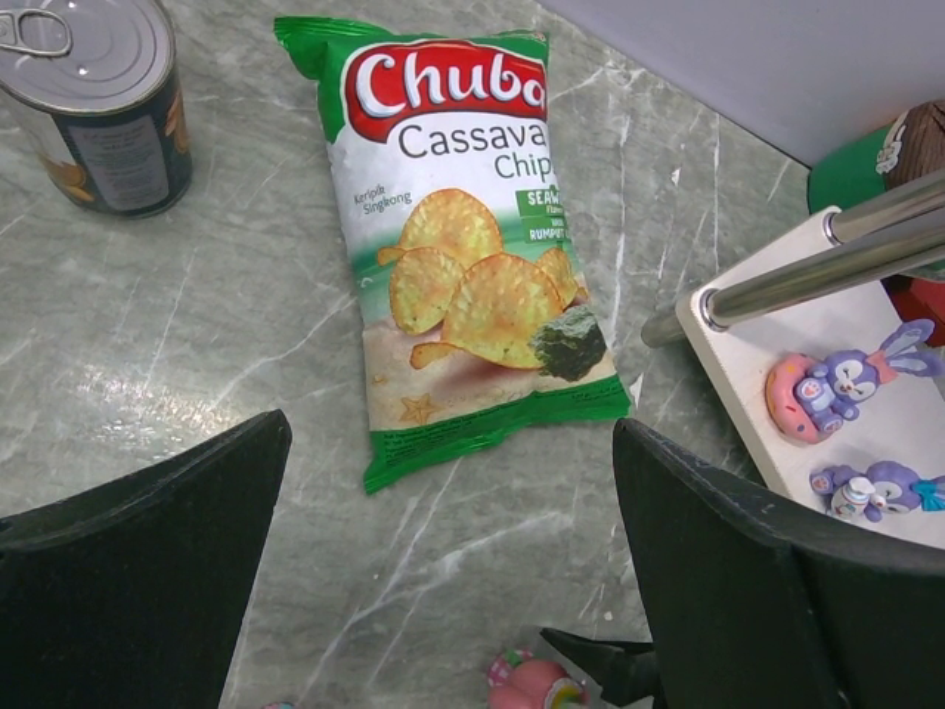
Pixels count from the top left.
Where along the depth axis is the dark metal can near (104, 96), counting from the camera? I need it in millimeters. 236 mm
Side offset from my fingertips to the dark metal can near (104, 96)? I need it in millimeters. Left 147 mm
